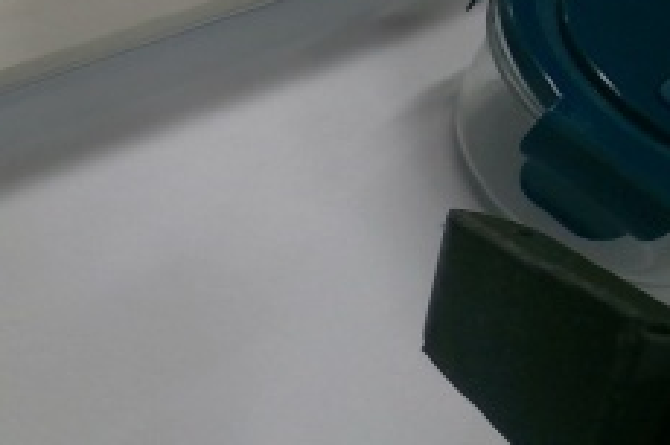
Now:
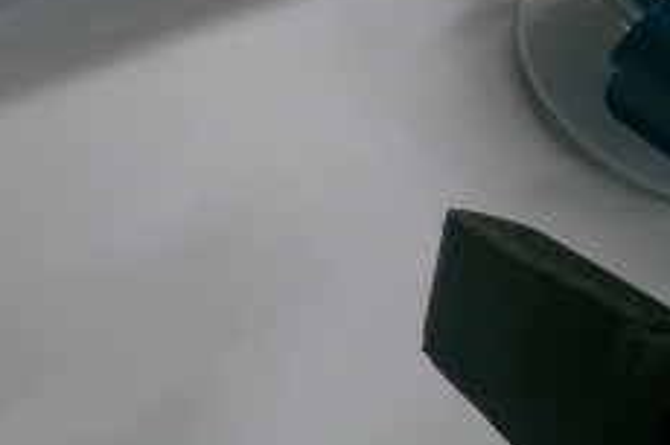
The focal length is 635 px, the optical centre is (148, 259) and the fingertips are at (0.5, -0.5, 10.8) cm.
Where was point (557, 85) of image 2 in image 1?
[489, 169]
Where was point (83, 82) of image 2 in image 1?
[52, 182]
